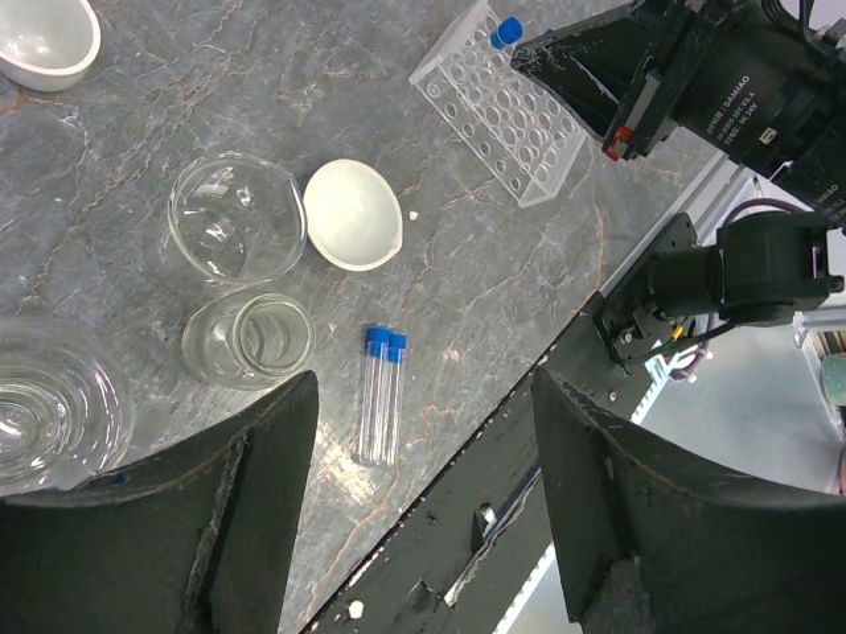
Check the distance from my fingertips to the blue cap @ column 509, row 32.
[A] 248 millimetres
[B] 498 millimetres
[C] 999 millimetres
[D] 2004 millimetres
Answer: [A]
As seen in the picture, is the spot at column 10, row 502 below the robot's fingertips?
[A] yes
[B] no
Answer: [A]
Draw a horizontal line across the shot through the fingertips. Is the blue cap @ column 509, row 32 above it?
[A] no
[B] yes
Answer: [B]
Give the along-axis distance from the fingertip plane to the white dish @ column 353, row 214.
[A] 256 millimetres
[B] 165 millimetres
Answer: [B]
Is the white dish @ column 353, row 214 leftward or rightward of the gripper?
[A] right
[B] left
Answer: [B]
